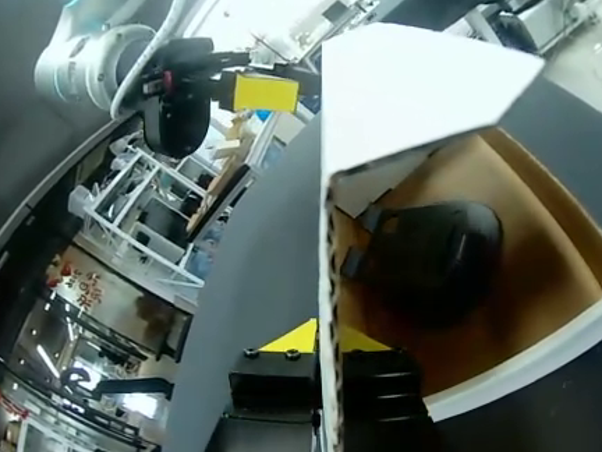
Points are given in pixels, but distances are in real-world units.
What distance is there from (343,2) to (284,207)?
13.985 feet

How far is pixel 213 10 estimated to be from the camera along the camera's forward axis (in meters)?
3.542

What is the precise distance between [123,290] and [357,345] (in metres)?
3.497

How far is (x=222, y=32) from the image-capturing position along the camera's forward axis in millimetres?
3818

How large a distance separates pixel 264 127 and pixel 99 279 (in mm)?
2393

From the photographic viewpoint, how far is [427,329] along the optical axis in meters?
0.155

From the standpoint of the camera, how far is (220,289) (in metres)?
0.559

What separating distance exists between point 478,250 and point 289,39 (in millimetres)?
4685

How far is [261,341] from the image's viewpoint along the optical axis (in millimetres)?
316

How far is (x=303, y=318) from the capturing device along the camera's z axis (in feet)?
0.904

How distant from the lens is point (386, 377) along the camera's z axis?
0.067 m

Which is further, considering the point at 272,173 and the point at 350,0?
the point at 350,0

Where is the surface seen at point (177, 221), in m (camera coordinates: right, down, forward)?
(-1.356, -0.048, 3.028)

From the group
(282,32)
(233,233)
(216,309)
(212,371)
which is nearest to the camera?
(212,371)

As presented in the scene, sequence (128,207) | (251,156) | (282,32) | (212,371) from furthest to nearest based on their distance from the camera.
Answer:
(282,32)
(128,207)
(251,156)
(212,371)

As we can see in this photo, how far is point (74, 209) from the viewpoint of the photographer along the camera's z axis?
237.9cm

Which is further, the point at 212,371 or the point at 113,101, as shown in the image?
the point at 212,371

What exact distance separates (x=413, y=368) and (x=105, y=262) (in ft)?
11.083

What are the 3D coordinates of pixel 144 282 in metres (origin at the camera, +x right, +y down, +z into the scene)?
(-1.741, 0.626, 2.880)

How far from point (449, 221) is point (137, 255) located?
10.970ft

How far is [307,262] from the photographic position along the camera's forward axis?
0.329 m

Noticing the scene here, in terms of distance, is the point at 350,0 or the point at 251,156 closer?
the point at 251,156

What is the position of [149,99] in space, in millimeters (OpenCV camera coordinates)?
(-127, -102, 203)
